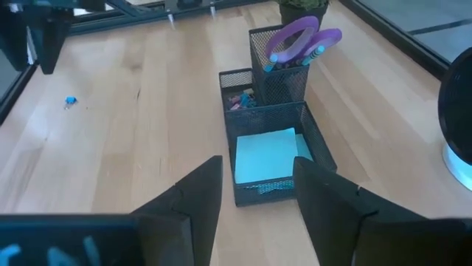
required lateral move for the blue pen @ x=318, y=51	Right.
fingertip approach distance the blue pen @ x=318, y=51	5.1 inches.
